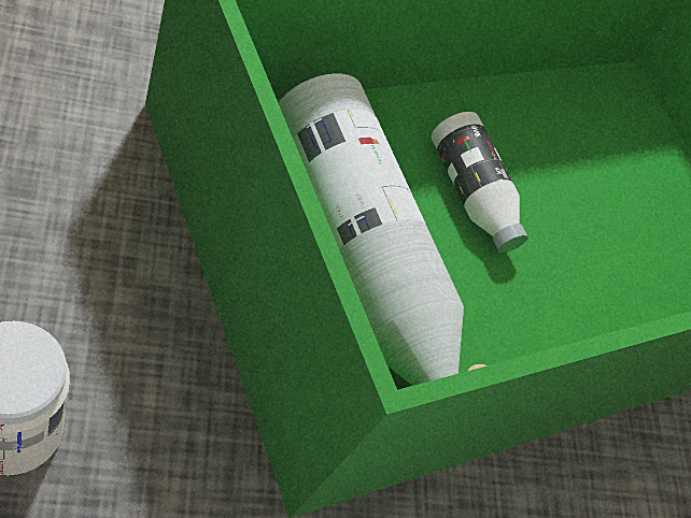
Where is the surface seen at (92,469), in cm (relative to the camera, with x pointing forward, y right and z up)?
(67.0, -18.5, -15.3)

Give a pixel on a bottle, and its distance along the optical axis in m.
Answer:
(480,178), 0.864 m

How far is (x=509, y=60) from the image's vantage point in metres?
0.995

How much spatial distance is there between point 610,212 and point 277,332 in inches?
18.07

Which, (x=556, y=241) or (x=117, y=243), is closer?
(x=117, y=243)

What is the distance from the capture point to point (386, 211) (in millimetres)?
757

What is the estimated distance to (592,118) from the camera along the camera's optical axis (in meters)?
1.023

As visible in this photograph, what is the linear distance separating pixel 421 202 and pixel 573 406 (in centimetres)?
26.2

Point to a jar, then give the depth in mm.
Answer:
[10, 397], 565 mm

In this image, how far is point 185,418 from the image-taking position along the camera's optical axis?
0.711 metres

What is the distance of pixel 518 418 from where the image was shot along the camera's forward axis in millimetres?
676

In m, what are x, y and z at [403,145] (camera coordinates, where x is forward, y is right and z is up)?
(0.918, 0.057, 0.113)

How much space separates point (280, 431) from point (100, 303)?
18.4 cm

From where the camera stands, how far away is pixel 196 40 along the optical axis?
2.276 ft

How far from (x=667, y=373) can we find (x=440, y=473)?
20.0 centimetres

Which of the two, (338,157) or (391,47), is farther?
(391,47)

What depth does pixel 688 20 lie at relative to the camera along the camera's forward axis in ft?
3.336

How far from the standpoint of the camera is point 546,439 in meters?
0.800
